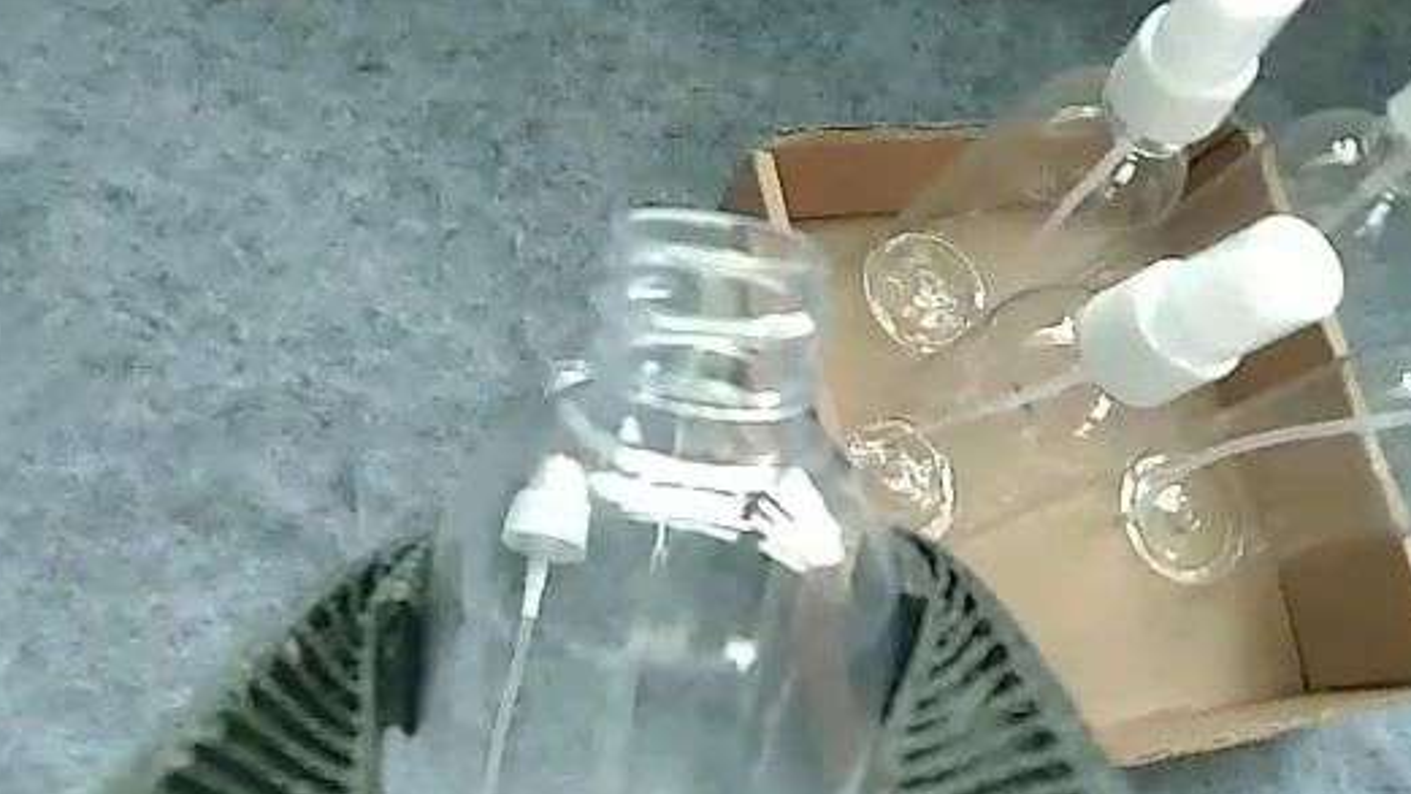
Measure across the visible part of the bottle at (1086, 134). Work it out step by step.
True span ~ 3.8 cm
Edge pixels: (1046, 87), (1157, 220)
Apparent span = sqrt((1157 - 1046)**2 + (220 - 87)**2) = 173 px
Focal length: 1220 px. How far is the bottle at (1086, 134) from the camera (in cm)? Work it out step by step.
Depth = focal length * true span / apparent span = 1220 * 3.8 / 173 = 26.8 cm
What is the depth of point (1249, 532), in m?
0.34
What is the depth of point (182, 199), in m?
0.30
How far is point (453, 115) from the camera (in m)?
0.33
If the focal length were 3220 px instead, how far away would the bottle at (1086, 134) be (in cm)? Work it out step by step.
Depth = focal length * true span / apparent span = 3220 * 3.8 / 173 = 70.7 cm
